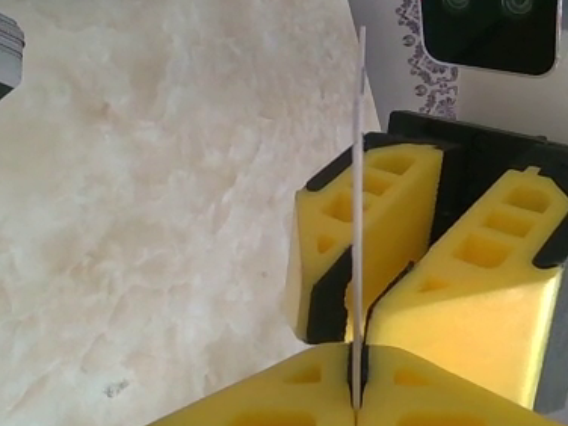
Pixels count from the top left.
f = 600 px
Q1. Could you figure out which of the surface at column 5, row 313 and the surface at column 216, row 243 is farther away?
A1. The surface at column 216, row 243.

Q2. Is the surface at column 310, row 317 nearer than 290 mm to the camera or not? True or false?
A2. True.

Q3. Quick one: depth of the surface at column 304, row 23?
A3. 557 mm.

